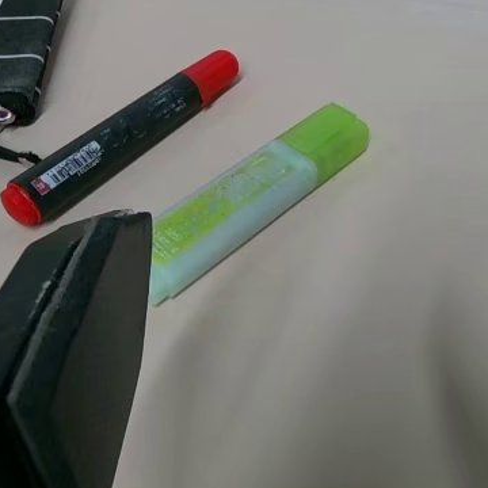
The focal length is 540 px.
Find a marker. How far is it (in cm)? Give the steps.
Pixel: (121, 138)
Edges: (110, 117), (137, 158)
Apparent span = √((137 − 110)² + (158 − 117)²) = 49 px
Actual span ≈ 1.9 cm
Depth = focal length × actual span ÷ apparent span = 540 × 1.9 ÷ 49 = 20.9 cm
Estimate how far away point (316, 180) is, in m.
0.199
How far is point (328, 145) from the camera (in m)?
0.202
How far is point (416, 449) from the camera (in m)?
0.131
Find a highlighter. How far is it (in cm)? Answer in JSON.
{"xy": [254, 199], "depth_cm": 18.2}
